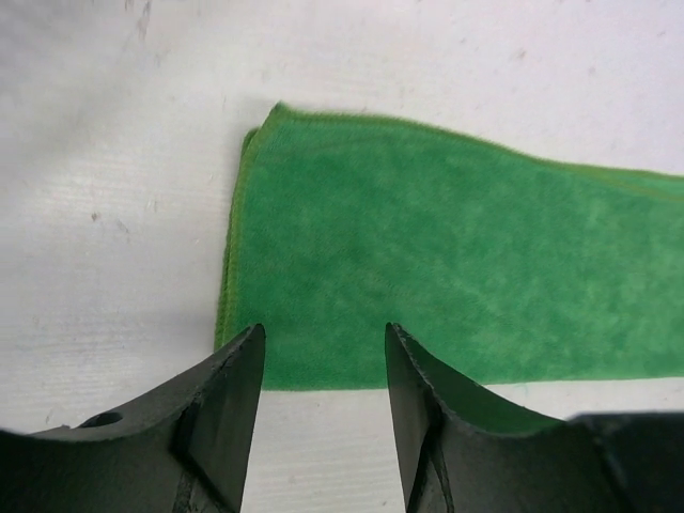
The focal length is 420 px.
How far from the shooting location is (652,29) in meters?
0.29

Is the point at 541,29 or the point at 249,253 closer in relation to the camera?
the point at 249,253

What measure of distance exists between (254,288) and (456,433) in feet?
0.54

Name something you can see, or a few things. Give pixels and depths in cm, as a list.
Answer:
- towel (448, 257): 24.7 cm

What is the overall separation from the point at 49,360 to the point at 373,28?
22.6cm

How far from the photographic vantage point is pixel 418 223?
0.24 meters

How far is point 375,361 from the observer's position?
0.24 metres

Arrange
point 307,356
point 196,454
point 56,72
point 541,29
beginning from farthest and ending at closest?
point 541,29 > point 307,356 > point 56,72 > point 196,454

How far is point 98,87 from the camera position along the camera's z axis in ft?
0.59

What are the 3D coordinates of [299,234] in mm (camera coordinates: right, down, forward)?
(-25, -13, 216)

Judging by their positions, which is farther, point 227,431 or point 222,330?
point 222,330

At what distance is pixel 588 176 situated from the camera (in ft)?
0.92

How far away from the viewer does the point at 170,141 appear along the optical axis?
0.631 ft

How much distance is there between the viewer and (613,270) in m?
0.30

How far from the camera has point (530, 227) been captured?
266 mm

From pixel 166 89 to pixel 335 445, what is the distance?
20.2 cm

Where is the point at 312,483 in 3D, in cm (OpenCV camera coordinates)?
(-2.0, 12.4, 23.0)

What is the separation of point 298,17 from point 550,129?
0.561ft
